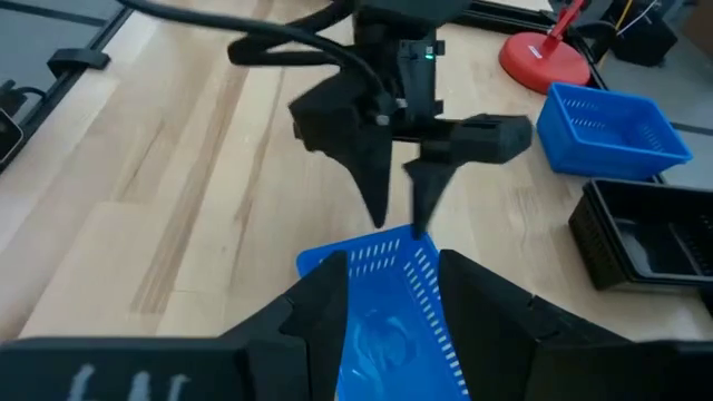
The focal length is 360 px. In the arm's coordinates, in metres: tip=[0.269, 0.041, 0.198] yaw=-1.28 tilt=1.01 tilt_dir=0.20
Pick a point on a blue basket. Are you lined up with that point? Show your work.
Blue basket: pixel (399, 361)
Spot straight below the gripper: (334, 390)
Error right in the picture ~ 0.053 m
Error up in the picture ~ 0.023 m
Picture right, in the arm's axes = (cos(yaw), sin(yaw)) = (cos(-1.28), sin(-1.28)) = (0.287, -0.958)
Picture up, in the arm's axes = (-sin(yaw), cos(yaw)) = (0.958, 0.287)
Move = error right * picture right + error up * picture up = 0.053 * (0.287, -0.958) + 0.023 * (0.958, 0.287) = (0.037, -0.044) m
Goal = tip + move = (0.269, 0.041) + (0.037, -0.044) = (0.306, -0.003) m
Distance to move = sqrt(0.037**2 + (-0.044)**2) = 0.057 m
Lined up (within 0.02 m)? 0.057 >= 0.02, so no
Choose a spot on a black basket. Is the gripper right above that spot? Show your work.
Black basket: pixel (640, 222)
Spot straight below the gripper: (334, 390)
Error right in the picture ~ 0.344 m
Error up in the picture ~ 0.180 m
Picture right, in the arm's axes = (cos(yaw), sin(yaw)) = (cos(-1.28), sin(-1.28)) = (0.287, -0.958)
Picture up, in the arm's axes = (-sin(yaw), cos(yaw)) = (0.958, 0.287)
Move = error right * picture right + error up * picture up = 0.344 * (0.287, -0.958) + 0.180 * (0.958, 0.287) = (0.271, -0.278) m
Goal = tip + move = (0.269, 0.041) + (0.271, -0.278) = (0.540, -0.237) m
Distance to move = sqrt(0.271**2 + (-0.278)**2) = 0.388 m
Lined up (within 0.02 m)? 0.388 >= 0.02, so no
